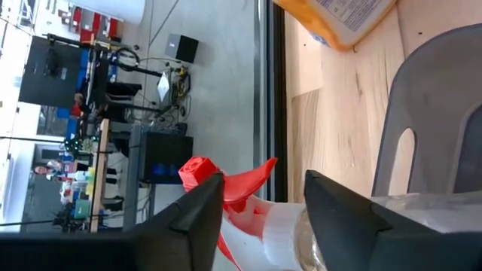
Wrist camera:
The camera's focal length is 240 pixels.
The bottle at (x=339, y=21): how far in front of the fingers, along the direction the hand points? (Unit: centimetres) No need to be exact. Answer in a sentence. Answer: The forward offset of the bottle at (x=339, y=21) from the gripper's fingertips along the gripper's axis is 12 centimetres.
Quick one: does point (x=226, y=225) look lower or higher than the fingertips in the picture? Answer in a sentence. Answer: Point (x=226, y=225) is lower in the picture.
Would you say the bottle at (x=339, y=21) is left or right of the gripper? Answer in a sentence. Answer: Aligning the TCP with the bottle at (x=339, y=21) requires a shift to the right.
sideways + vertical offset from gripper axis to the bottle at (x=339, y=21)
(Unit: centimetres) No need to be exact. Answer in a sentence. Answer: The alignment correction needed for the bottle at (x=339, y=21) in the gripper's frame is 7 centimetres to the right and 8 centimetres up.
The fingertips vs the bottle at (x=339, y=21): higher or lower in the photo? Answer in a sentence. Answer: The fingertips are lower in the photo.
